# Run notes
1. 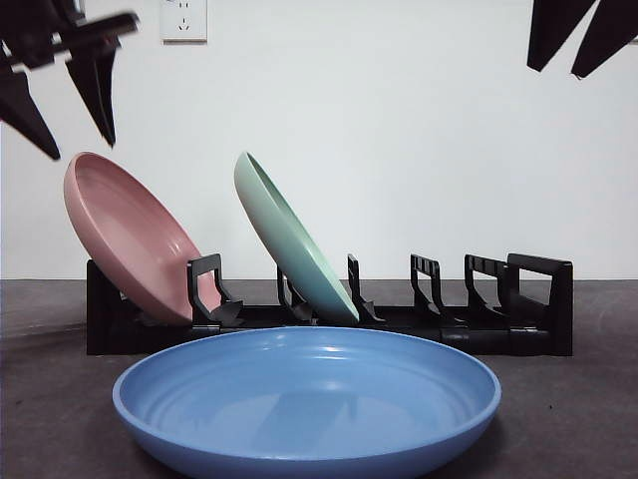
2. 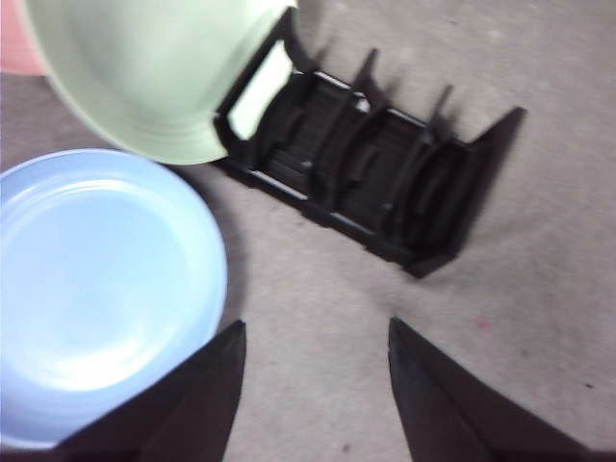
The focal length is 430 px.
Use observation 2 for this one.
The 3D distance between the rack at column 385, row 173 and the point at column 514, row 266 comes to 0.12 metres.
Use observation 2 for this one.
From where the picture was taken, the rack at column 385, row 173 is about 0.35 metres away.
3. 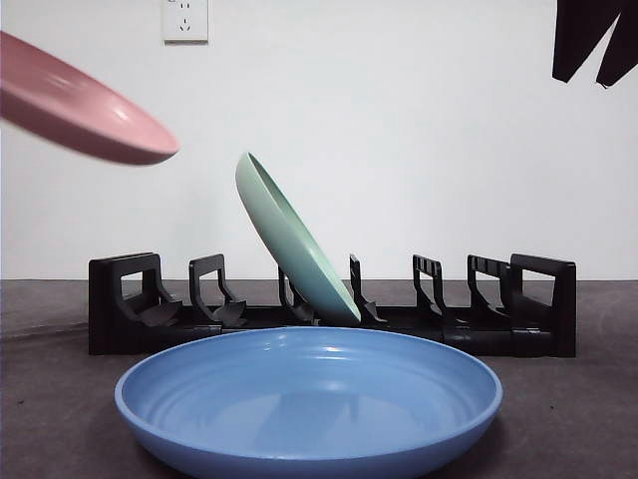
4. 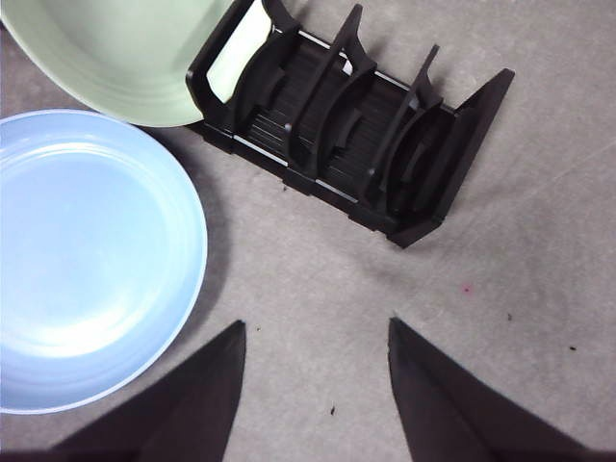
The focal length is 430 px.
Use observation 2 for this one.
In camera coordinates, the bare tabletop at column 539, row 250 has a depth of 0.35 metres.
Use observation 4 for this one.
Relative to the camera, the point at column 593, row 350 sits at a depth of 0.33 metres.
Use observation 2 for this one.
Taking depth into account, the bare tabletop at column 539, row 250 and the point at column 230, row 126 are 0.26 metres apart.
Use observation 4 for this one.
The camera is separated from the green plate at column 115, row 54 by 0.28 metres.
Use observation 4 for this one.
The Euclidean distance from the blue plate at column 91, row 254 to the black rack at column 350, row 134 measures 0.21 metres.
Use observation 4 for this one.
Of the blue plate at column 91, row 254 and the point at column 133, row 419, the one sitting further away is the blue plate at column 91, row 254.
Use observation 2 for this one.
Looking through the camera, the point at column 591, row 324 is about 0.33 metres away.
